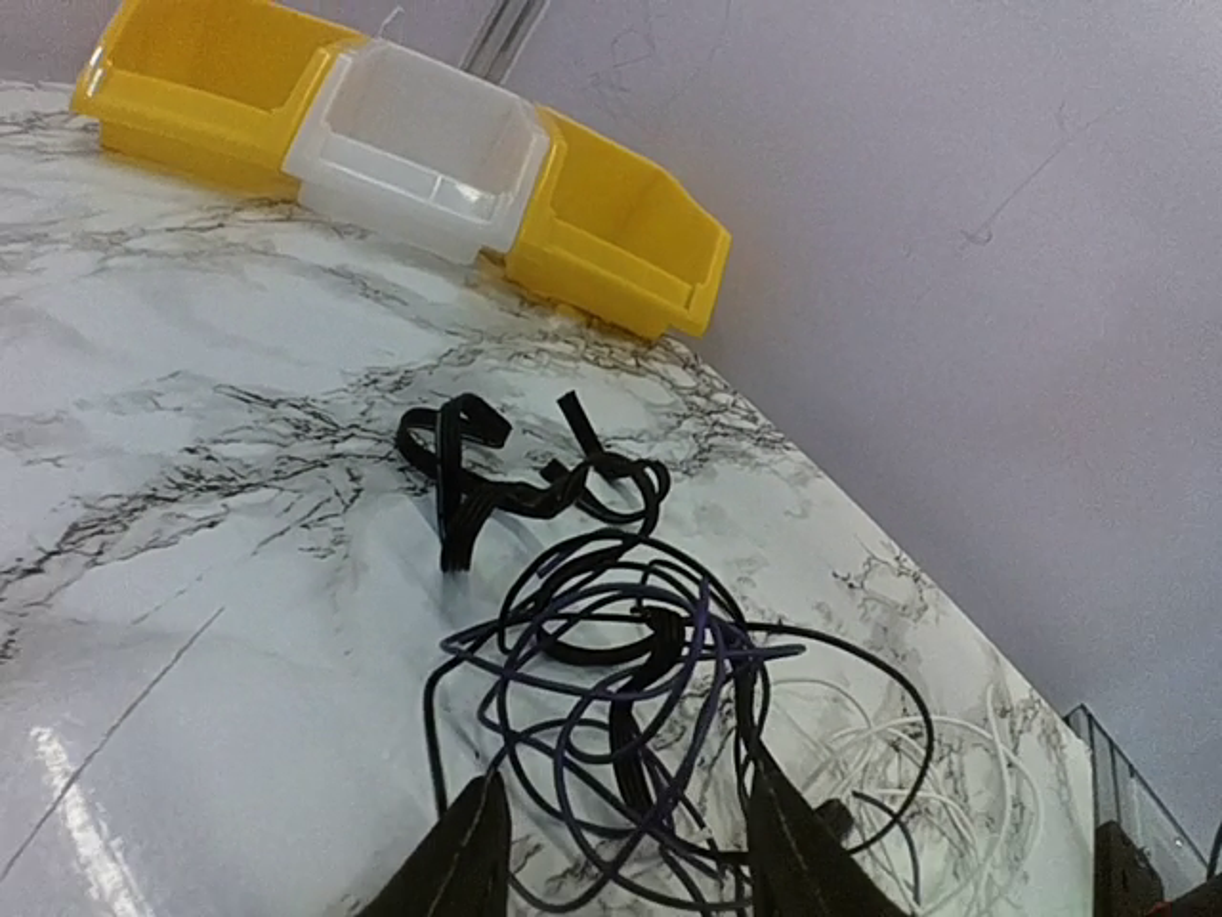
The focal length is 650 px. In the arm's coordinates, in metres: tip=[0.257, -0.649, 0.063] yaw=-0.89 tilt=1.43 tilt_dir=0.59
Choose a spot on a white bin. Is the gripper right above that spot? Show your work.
White bin: at (440, 123)
Spot straight below the gripper: (516, 881)
Gap right in the picture ≈ -0.150 m
Gap up in the picture ≈ 0.412 m
Picture right, in the arm's axes = (cos(yaw), sin(yaw)) = (cos(-0.89), sin(-0.89)) = (0.629, -0.777)
Picture up, in the arm's axes = (-sin(yaw), cos(yaw)) = (0.777, 0.629)
Move = gap right · picture right + gap up · picture up = -0.150 · (0.629, -0.777) + 0.412 · (0.777, 0.629) = (0.226, 0.376) m
Target = tip + move = (0.257, -0.649) + (0.226, 0.376) = (0.483, -0.273) m
Length of the move = √(0.226² + 0.376²) = 0.439 m
Lined up (within 0.02 m)? 0.439 ≥ 0.02, so no
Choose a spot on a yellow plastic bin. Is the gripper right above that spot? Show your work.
Yellow plastic bin: at (646, 277)
Spot straight below the gripper: (516, 881)
Gap right in the picture ≈ 0.013 m
Gap up in the picture ≈ 0.292 m
Picture right, in the arm's axes = (cos(yaw), sin(yaw)) = (cos(-0.89), sin(-0.89)) = (0.629, -0.777)
Picture up, in the arm's axes = (-sin(yaw), cos(yaw)) = (0.777, 0.629)
Move = gap right · picture right + gap up · picture up = 0.013 · (0.629, -0.777) + 0.292 · (0.777, 0.629) = (0.235, 0.174) m
Target = tip + move = (0.257, -0.649) + (0.235, 0.174) = (0.492, -0.475) m
Length of the move = √(0.235² + 0.174²) = 0.292 m
Lined up (within 0.02 m)? 0.292 ≥ 0.02, so no
